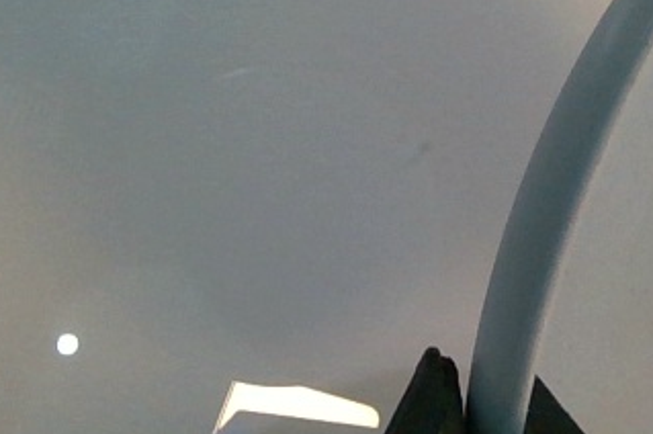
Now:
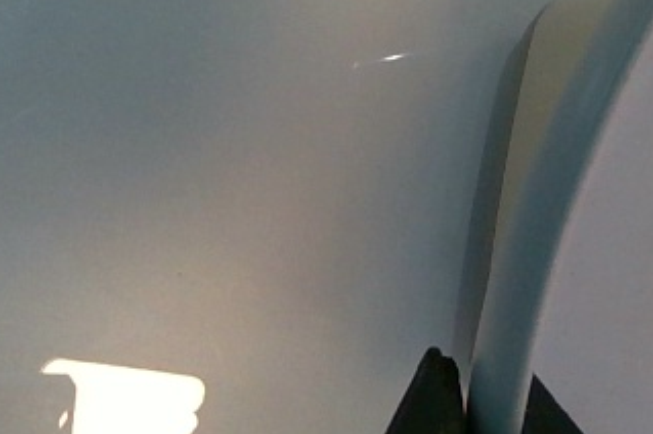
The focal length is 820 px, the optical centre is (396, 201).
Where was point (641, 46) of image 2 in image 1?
moved
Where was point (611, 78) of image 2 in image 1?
moved
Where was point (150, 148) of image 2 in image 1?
out of view
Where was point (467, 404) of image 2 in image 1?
on the gripper
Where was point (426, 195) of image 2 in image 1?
out of view
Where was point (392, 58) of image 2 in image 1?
out of view
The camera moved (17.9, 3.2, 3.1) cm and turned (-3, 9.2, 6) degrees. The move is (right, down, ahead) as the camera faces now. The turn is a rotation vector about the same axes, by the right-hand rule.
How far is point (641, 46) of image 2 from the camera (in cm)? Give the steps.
Match in image 1: it moved, so can't triangulate
Depth by eye ≈ 8.4 cm
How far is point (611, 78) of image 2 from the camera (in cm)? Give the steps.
Match in image 1: it moved, so can't triangulate
Depth by eye ≈ 8.3 cm
